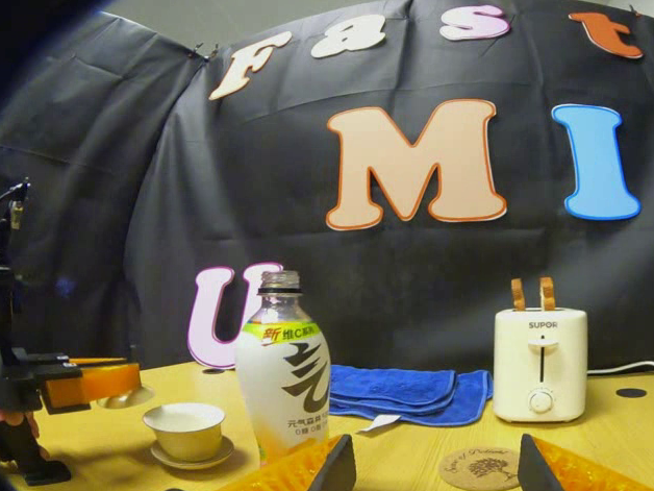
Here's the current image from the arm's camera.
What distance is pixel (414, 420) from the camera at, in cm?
Around 40.7 cm

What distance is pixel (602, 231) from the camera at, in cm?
Around 51.3 cm

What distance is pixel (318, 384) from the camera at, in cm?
Around 20.9 cm

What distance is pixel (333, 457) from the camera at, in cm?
Around 11.1 cm

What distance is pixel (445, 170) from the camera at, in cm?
Around 67.1 cm

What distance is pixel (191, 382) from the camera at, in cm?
Around 68.1 cm

